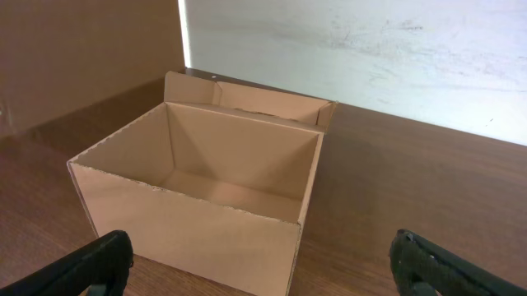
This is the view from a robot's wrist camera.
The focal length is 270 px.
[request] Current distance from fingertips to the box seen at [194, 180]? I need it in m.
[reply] 0.276 metres
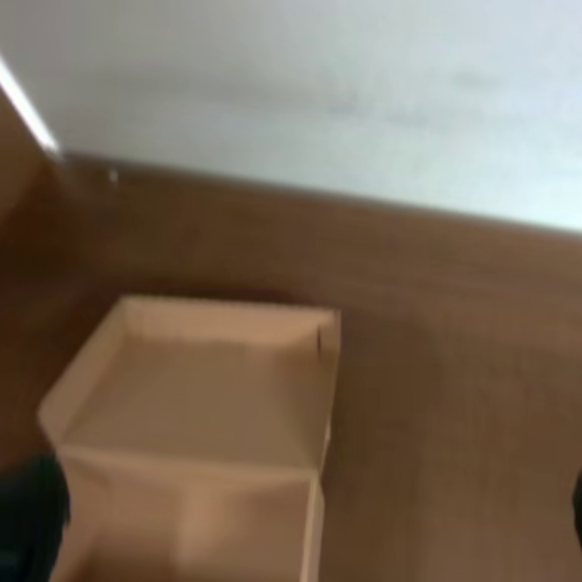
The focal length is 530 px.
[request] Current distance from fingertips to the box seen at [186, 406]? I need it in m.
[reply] 0.434 metres
